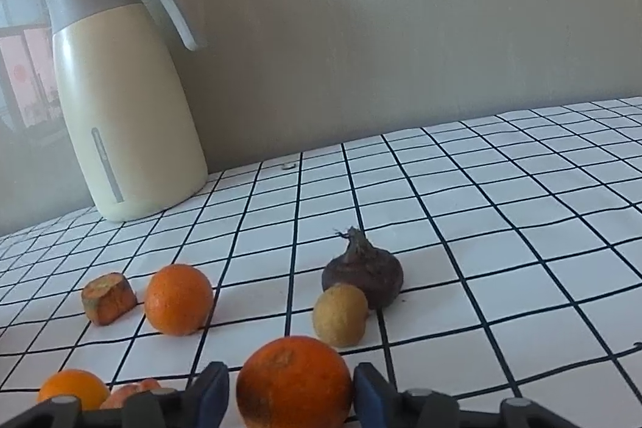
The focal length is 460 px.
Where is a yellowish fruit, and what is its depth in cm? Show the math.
Location: (340, 309)
Edge pixels: (313, 310), (365, 320)
Size in pixels = √((365 - 313)² + (320 - 310)²) = 53 px
Real size ≈ 2.3 cm
Distance = focal length · real size / size in pixels = 460 · 2.3 / 53 = 20.0 cm
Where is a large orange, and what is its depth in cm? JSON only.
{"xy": [293, 394], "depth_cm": 12.5}
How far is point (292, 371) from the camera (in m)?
0.128
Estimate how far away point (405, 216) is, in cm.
30.0
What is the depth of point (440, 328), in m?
0.195
